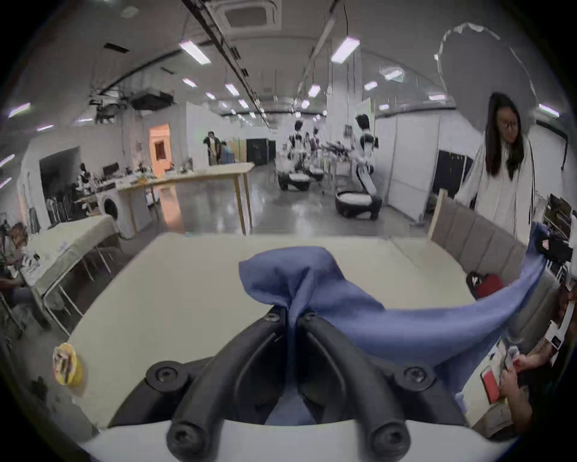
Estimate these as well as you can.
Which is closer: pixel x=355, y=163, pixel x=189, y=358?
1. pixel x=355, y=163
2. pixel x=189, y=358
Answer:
2.
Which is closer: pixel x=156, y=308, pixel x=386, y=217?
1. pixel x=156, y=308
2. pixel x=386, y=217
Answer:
1.
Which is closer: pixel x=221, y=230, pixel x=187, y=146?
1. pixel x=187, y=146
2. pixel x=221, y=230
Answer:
2.
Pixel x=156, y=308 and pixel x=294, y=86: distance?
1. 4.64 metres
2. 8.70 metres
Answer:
2.
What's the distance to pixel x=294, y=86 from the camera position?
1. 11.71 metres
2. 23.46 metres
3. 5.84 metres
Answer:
3.
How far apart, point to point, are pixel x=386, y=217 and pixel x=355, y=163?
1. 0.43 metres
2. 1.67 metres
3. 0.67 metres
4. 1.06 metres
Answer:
4.
